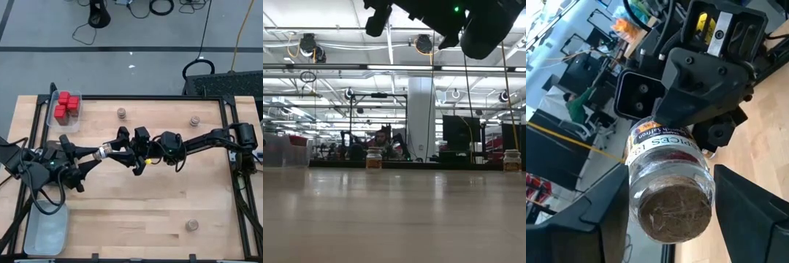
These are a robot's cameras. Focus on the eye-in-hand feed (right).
Is the width of the tan lid at pixel (x=671, y=206) above 2.1 in? Answer yes or no.
no

i need the depth for the tan lid at pixel (x=671, y=206)
3.5 in

